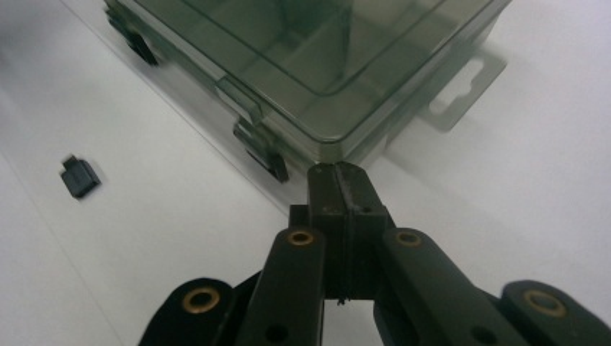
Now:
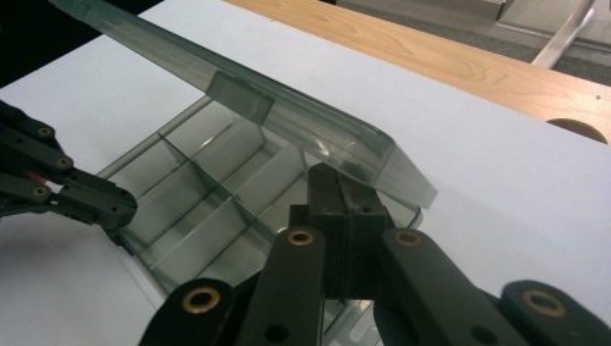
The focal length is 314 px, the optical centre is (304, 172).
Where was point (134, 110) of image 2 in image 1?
out of view
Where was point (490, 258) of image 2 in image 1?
[594, 56]
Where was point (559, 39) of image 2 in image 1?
out of view
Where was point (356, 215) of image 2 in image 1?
on the gripper
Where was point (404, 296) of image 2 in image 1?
on the gripper
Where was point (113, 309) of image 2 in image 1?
[136, 120]
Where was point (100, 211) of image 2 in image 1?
moved
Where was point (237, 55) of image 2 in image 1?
out of view
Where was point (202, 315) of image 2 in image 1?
on the gripper
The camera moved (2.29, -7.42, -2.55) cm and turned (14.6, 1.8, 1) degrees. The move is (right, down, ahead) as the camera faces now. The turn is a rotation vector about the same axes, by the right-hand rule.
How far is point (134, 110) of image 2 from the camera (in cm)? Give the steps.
Same point in image 1: out of view, so can't triangulate
Depth by eye: about 33.4 cm
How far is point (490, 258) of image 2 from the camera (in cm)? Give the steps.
Same point in image 1: (594, 56)
Lens distortion: small
With the camera's turn undone = (594, 56) rotated by (-14.6, -1.8, -1) degrees = (559, 138)
Shift in y = 138 - 258 = -120 px
Pixels from centre = 138 - 172 = -34 px
Depth = (focal length * move down - pixels from centre * move ahead) / shift = (314 * (-7.42) - (-34) * (-2.55)) / (-120) = (-2329.88 - 86.7) / (-120) = -2416.58 / (-120) = 20.1 cm
